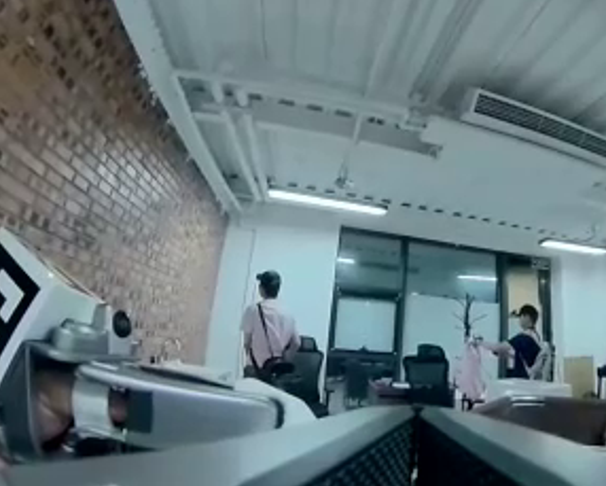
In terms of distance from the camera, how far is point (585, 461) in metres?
0.051

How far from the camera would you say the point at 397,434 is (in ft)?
0.288

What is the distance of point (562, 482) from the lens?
0.048 metres

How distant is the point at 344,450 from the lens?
0.256 feet

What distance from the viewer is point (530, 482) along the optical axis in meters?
0.052

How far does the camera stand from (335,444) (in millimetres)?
81

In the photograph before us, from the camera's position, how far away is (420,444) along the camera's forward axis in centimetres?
9.1

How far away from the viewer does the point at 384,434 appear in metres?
0.085
